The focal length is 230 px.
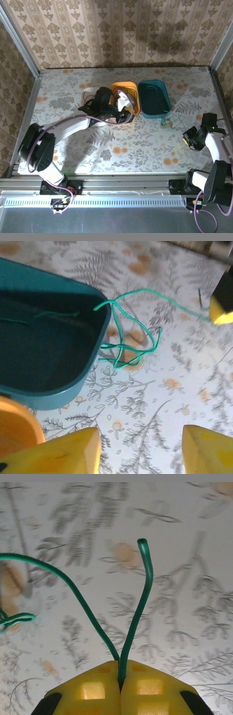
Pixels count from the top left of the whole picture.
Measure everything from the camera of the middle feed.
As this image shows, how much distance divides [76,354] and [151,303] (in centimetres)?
16.7

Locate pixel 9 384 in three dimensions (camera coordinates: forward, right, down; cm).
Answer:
(26.8, -12.1, 3.0)

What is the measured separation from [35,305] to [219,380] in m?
0.287

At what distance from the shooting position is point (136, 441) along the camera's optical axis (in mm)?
252

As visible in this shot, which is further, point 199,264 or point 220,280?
point 199,264

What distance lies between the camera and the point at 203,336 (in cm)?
35.8

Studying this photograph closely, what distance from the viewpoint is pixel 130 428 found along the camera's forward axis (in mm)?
260

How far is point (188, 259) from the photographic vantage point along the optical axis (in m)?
0.487

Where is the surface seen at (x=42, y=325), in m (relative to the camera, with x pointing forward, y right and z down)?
(0.323, -0.102, -0.045)

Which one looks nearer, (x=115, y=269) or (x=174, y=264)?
(x=115, y=269)

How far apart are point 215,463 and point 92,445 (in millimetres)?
44

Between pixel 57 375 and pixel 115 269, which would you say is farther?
pixel 115 269

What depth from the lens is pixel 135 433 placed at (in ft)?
0.844

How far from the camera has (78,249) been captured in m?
0.445

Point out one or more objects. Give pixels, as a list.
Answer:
- green cable (121,332)

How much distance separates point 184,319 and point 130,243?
23.5 centimetres

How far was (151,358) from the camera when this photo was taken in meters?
0.319

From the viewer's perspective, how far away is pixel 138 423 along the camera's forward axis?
264 millimetres
